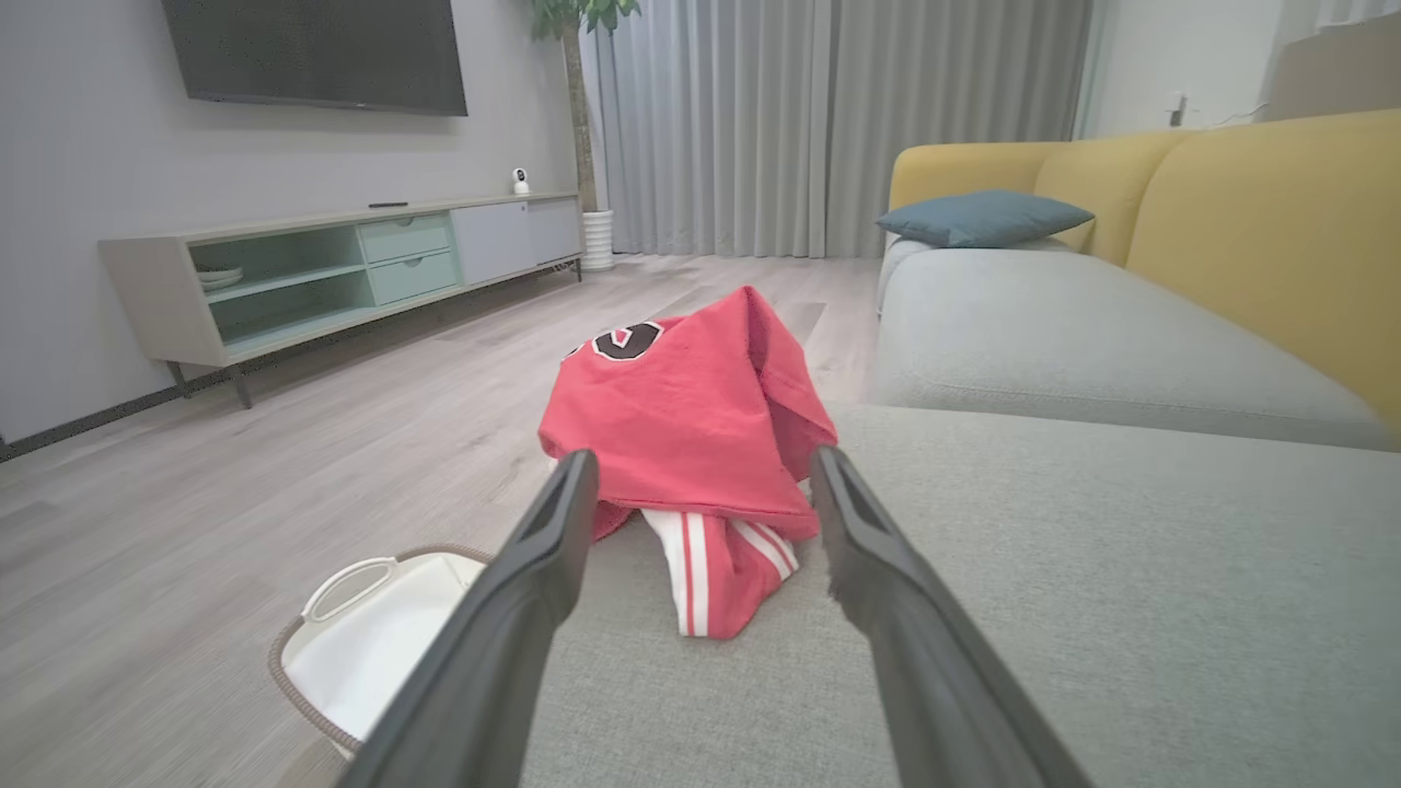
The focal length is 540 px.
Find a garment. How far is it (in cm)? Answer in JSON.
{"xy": [683, 395], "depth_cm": 31.6}
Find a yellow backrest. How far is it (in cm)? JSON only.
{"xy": [1266, 233], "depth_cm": 85.5}
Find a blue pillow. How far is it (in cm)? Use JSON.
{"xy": [985, 220], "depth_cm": 157.7}
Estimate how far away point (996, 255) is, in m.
1.384
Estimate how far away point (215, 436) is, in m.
1.396
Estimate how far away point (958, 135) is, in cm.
321.4
